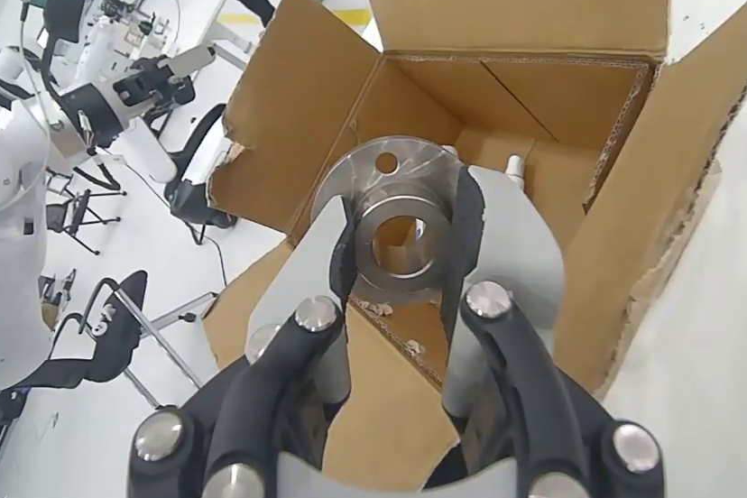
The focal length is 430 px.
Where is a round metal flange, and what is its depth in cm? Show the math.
Position in the image: (392, 178)
Edge pixels: (370, 301), (393, 137)
Apparent size = sqrt((393 - 370)^2 + (301 - 137)^2) = 166 px
Actual size: about 5.2 cm
Distance = focal length * actual size / apparent size = 430 * 5.2 / 166 = 13.5 cm
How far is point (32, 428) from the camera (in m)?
3.541
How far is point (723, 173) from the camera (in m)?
0.339
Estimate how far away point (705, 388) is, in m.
0.300
